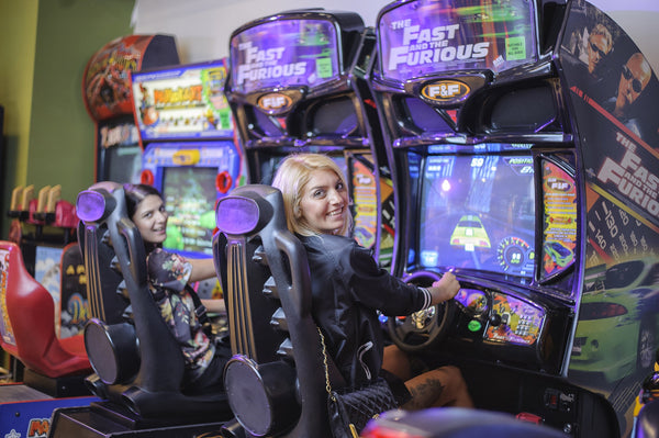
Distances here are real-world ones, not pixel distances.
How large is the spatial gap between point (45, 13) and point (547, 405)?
4247mm

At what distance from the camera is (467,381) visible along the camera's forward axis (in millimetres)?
2686

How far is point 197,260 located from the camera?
277cm

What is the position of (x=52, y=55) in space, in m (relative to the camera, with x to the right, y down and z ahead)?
(-1.91, -1.13, 5.12)

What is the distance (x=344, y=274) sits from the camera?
1.97 meters

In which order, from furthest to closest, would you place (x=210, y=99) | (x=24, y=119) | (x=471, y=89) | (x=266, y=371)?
(x=24, y=119)
(x=210, y=99)
(x=471, y=89)
(x=266, y=371)

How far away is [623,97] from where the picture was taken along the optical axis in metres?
2.28

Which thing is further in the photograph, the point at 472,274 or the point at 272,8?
the point at 272,8

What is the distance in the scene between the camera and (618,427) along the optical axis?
7.64 ft

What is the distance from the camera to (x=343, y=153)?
3.10 metres

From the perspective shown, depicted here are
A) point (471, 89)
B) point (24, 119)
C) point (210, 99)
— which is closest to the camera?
point (471, 89)

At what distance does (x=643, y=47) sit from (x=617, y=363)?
1197 mm

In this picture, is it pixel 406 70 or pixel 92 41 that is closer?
pixel 406 70

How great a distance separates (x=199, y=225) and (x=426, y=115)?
1.80 m

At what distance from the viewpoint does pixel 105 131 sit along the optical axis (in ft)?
16.8

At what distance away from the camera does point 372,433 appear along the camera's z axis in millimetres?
783

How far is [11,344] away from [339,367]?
5.84ft

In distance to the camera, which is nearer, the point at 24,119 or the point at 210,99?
the point at 210,99

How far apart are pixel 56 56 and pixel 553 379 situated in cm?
416

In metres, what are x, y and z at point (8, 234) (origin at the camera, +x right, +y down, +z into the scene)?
(-2.32, 0.11, 5.37)

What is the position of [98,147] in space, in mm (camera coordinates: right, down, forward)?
(-1616, -499, 5199)

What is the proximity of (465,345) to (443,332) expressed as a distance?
0.09 metres

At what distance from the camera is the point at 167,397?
8.32 ft
